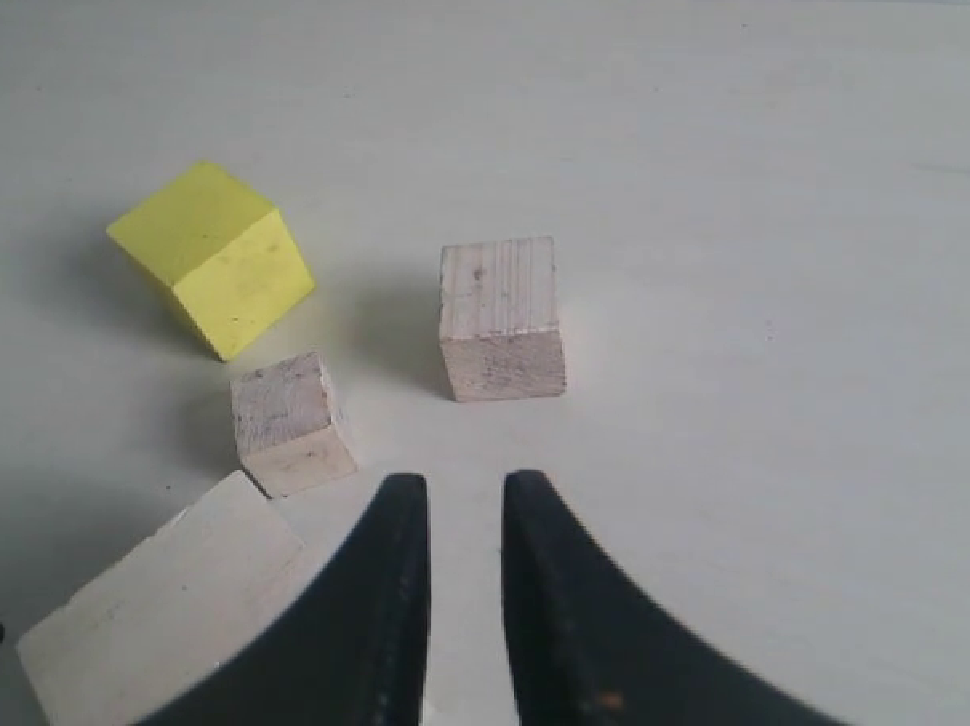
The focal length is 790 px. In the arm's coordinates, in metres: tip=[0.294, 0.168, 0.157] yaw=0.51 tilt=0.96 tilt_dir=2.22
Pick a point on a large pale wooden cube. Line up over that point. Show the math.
Large pale wooden cube: at (501, 346)
Where the gripper would land: (553, 707)
Gap right in the image ≈ -0.010 m
Gap up in the image ≈ 0.126 m
Image right, in the arm's axes = (cos(yaw), sin(yaw)) = (cos(0.51), sin(0.51)) = (0.873, 0.488)
Image up, in the arm's axes = (-sin(yaw), cos(yaw)) = (-0.488, 0.873)
Move = gap right × image right + gap up × image up = -0.010 × (0.873, 0.488) + 0.126 × (-0.488, 0.873) = (-0.070, 0.105) m
Target = tip + move = (0.294, 0.168) + (-0.070, 0.105) = (0.224, 0.273) m
Distance to move = √((-0.070)² + 0.105²) = 0.126 m
Lined up before moving (within 0.02 m)? 0.126 ≥ 0.02, so no
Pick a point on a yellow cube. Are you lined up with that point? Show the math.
Yellow cube: at (210, 242)
Where the gripper would land: (553, 707)
Gap right in the image ≈ -0.140 m
Gap up in the image ≈ 0.187 m
Image right, in the arm's axes = (cos(yaw), sin(yaw)) = (cos(0.51), sin(0.51)) = (0.873, 0.488)
Image up, in the arm's axes = (-sin(yaw), cos(yaw)) = (-0.488, 0.873)
Move = gap right × image right + gap up × image up = -0.140 × (0.873, 0.488) + 0.187 × (-0.488, 0.873) = (-0.213, 0.095) m
Target = tip + move = (0.294, 0.168) + (-0.213, 0.095) = (0.081, 0.263) m
Distance to move = √((-0.213)² + 0.095²) = 0.233 m
Lined up (within 0.02 m)? 0.233 ≥ 0.02, so no
